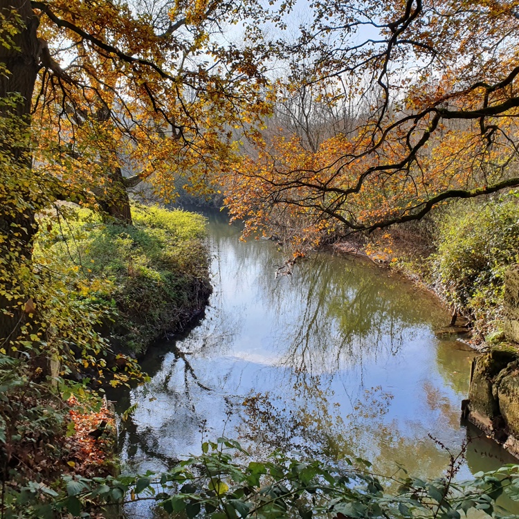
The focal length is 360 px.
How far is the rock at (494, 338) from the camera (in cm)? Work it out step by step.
Edges: (486, 341), (504, 333)
Actual size ≈ 31.1 cm
Apparent size = √((504 − 486)² + (341 − 333)²) = 20 px
Depth = focal length × actual size / apparent size = 360 × 31.1 / 20 = 559.8 cm
